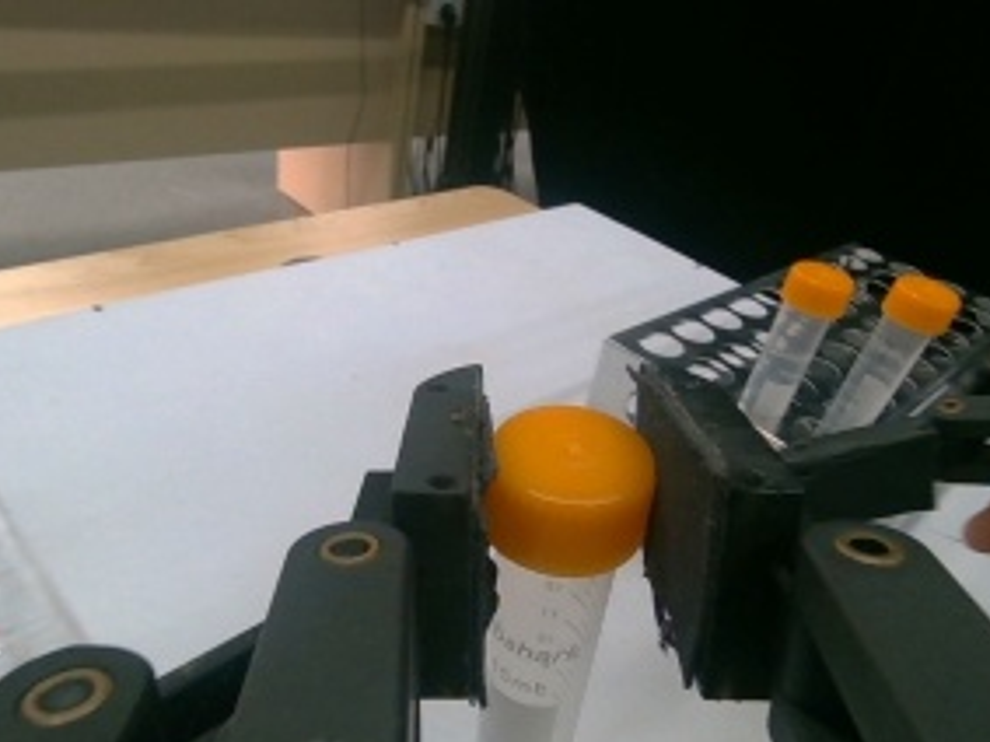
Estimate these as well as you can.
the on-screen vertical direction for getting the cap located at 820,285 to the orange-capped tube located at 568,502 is down
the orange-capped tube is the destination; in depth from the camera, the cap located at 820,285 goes closer
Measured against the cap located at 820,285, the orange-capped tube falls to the left in the image.
